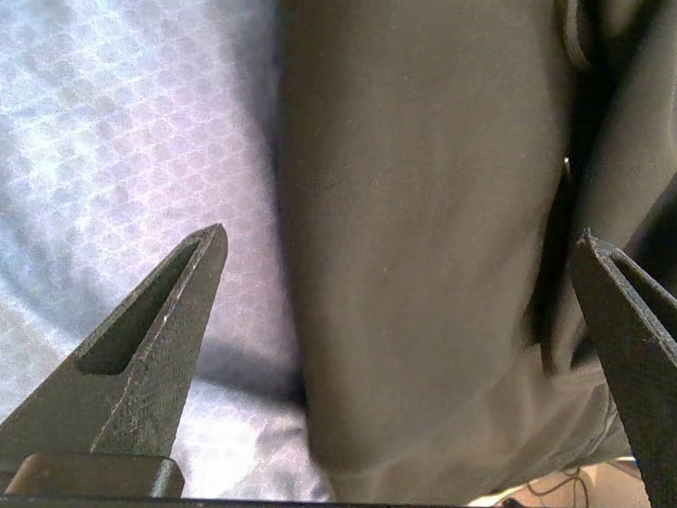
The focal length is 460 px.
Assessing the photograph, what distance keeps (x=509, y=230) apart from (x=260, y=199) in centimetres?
12.5

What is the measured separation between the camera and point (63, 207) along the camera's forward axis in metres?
0.162

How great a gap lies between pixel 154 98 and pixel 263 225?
0.059 meters

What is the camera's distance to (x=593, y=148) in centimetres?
22.0

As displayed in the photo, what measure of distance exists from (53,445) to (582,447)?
1.320 ft

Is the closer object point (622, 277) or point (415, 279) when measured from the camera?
point (622, 277)

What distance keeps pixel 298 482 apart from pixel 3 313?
0.148 m

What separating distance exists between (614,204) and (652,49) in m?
0.071

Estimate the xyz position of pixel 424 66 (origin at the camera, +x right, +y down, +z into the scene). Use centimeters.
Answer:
(3.2, -6.9, 16.9)

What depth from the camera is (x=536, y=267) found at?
0.815 feet

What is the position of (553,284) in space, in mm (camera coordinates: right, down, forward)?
(123, 18, 255)

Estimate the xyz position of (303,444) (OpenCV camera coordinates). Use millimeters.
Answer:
(-16, 89, 214)

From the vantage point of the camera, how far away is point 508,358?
258mm

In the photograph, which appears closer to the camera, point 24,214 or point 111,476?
point 111,476

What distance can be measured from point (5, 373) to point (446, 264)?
17.8cm

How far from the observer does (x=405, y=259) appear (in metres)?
0.198

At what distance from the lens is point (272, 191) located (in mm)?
181

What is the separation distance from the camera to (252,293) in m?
0.186

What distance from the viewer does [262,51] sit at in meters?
0.170

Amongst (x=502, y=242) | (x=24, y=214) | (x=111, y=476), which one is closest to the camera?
(x=111, y=476)

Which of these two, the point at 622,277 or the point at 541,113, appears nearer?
the point at 622,277

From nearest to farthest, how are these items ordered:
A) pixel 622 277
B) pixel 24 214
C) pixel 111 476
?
pixel 111 476 → pixel 622 277 → pixel 24 214

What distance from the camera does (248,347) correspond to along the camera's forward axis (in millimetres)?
189
